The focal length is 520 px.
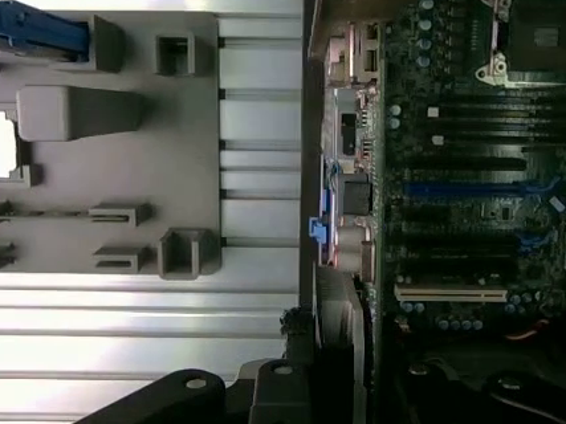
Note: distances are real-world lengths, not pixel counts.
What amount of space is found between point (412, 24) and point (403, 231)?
0.157 meters

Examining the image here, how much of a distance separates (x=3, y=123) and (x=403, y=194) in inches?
12.20

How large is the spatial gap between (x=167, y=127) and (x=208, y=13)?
0.306 feet

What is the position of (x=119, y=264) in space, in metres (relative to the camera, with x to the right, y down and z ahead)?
(-0.126, 0.040, 0.414)

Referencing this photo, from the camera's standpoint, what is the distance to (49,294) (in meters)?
0.451

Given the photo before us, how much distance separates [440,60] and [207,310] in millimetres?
275

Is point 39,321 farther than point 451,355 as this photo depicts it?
Yes

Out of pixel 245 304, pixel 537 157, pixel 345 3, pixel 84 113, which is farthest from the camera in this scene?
pixel 245 304

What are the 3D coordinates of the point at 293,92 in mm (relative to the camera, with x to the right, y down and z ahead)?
(9, -94, 405)

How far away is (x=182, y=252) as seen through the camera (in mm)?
413

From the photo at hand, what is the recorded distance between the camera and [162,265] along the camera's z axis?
0.393m

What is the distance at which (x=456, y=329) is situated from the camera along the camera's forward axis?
41.5cm

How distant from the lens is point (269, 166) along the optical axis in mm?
418

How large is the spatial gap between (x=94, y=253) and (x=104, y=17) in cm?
18.2

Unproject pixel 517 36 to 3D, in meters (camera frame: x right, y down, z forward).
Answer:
(0.174, -0.130, 0.369)

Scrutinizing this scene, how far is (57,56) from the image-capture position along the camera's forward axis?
34.9cm

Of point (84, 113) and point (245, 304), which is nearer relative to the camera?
point (84, 113)

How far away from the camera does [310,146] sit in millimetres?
399

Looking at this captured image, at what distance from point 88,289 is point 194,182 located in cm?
13.1

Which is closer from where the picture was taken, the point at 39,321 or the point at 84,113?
the point at 84,113

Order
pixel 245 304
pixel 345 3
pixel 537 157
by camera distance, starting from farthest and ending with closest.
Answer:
1. pixel 245 304
2. pixel 537 157
3. pixel 345 3

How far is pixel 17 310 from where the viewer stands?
45.5cm

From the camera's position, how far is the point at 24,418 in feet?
1.562
